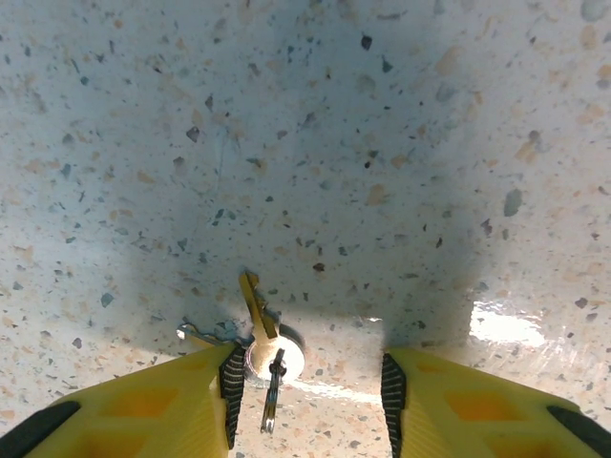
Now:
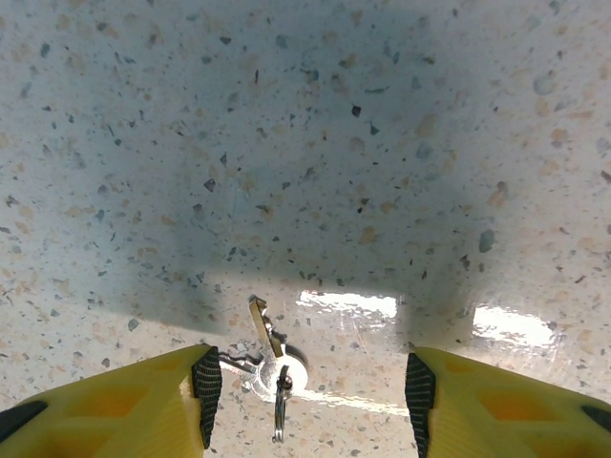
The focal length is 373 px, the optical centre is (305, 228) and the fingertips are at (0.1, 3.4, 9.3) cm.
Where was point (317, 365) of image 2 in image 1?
[314, 346]
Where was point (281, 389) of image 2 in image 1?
[275, 375]
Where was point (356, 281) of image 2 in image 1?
[361, 249]
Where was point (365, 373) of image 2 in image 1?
[368, 356]
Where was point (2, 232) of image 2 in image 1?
out of view
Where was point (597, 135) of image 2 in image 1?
out of view
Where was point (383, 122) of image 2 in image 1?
[397, 56]
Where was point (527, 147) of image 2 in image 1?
[567, 88]
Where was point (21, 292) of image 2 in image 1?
out of view
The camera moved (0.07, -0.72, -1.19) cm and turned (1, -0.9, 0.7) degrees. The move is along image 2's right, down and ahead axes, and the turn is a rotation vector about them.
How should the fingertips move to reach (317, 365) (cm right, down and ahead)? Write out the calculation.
In image 1: (314, 346)
Lens distortion: small
With the camera's turn undone = (314, 346) rotated by (-1, 0.9, -0.7) degrees = (321, 353)
Shift in y = 353 − 365 = -12 px
Pixels from centre = 353 − 228 = 125 px
Depth = (focal length × move down − pixels from centre × move ahead) / shift = (373 × (-0.72) − 125 × (-1.19)) / (-12) = (-268.56 − (-148.75)) / (-12) = -119.81 / (-12) = 10.0 cm
Right of the camera = (x − centre x) × depth / focal length = (317 − 305) × 10.0 / 373 = 0.3 cm
Down from the camera = (y − centre y) × depth / focal length = (365 − 228) × 10.0 / 373 = 3.7 cm
From the fingertips = (right, down, depth) − fingertips = (0.3, 3.7, 10.0) − (0.1, 3.4, 9.3) = (0.2, 0.3, 0.7) cm
If I closed now, would that point be between the fingertips? maybe
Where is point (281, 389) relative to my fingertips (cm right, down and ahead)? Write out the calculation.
In image 1: (275, 375)
Lens distortion: small
With the camera's turn undone = (275, 375) rotated by (-1, 0.9, -0.7) degrees = (283, 383)
Shift in y = 383 − 389 = -6 px, too small to triangulate
Estimated depth ≈ 10.7 cm
Right of the camera = (x − centre x) × depth / focal length = (281 − 305) × 10.7 / 373 = -0.7 cm
Down from the camera = (y − centre y) × depth / focal length = (389 − 228) × 10.7 / 373 = 4.6 cm
From the fingertips = (right, down, depth) − fingertips = (-0.7, 4.6, 10.7) − (0.1, 3.4, 9.3) = (-0.8, 1.2, 1.4) cm
If I closed now, would that point be between the fingertips? maybe
